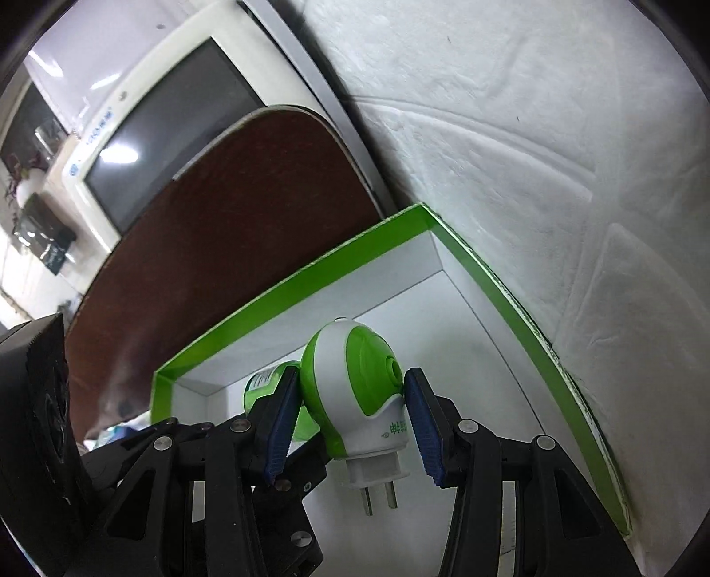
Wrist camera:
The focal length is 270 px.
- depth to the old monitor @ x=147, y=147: 128 millimetres
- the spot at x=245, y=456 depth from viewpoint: 65 millimetres
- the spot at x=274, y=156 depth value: 120 millimetres
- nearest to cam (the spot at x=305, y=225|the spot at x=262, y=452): the spot at x=262, y=452
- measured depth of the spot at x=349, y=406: 98 millimetres
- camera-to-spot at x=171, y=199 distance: 119 millimetres
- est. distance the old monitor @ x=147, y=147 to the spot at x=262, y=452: 204 millimetres
